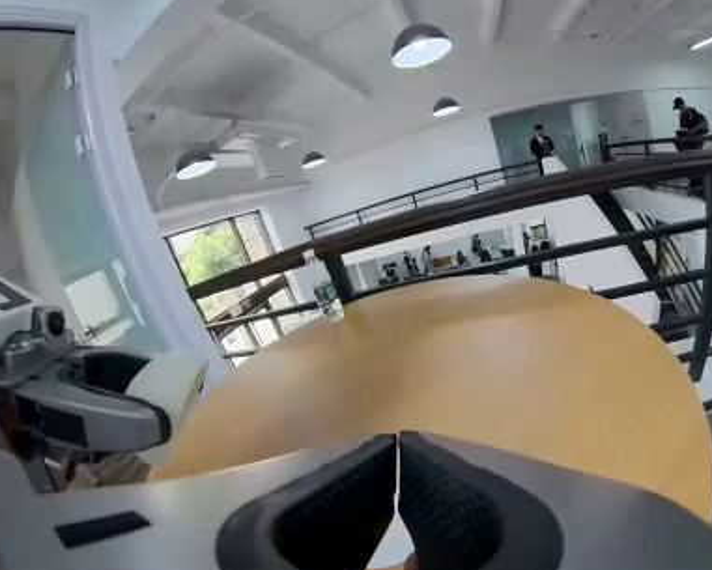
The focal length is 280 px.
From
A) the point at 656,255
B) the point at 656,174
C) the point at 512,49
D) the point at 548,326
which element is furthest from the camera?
the point at 512,49

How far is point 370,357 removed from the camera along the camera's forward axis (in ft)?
1.956

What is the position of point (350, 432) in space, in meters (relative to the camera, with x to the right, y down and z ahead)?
(-0.014, 0.229, 0.411)

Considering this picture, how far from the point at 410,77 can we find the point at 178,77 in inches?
181.25

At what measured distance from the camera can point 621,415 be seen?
0.230 meters

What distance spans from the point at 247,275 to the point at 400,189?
6075 mm

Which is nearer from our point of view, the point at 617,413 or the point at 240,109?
the point at 617,413

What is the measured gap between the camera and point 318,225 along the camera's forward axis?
24.573ft

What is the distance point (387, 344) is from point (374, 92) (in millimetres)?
6825

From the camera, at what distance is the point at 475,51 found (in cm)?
471.2

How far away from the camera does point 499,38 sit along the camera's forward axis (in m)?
4.343

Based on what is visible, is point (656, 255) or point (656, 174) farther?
point (656, 255)

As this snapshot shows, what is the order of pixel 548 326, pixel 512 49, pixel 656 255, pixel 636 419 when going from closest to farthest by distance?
pixel 636 419 < pixel 548 326 < pixel 656 255 < pixel 512 49

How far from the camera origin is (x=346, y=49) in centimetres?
401.5

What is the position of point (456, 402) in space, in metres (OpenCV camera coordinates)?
(0.146, 0.177, 0.382)

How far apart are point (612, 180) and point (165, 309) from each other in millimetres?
1703

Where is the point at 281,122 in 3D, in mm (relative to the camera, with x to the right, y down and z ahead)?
(-1607, -3308, 5350)

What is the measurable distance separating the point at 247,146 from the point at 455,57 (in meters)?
4.744

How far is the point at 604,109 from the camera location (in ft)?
14.180

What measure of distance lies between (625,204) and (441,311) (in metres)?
6.374

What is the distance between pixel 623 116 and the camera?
4159 millimetres

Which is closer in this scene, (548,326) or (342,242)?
(548,326)

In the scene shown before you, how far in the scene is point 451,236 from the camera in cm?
566.6
